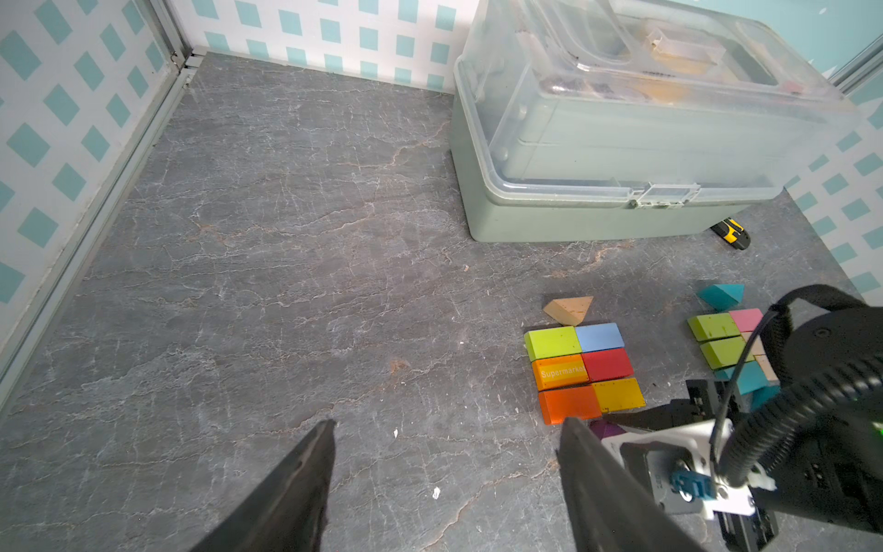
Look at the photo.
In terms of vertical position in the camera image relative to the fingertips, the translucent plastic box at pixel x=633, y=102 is further up.
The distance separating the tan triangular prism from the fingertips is 310 mm.
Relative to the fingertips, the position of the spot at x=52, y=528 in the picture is lower.
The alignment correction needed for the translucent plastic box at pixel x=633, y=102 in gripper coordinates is 164 mm right and 87 mm up.
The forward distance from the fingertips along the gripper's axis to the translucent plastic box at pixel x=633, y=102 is 239 mm.
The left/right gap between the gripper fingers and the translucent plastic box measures 164 mm right.
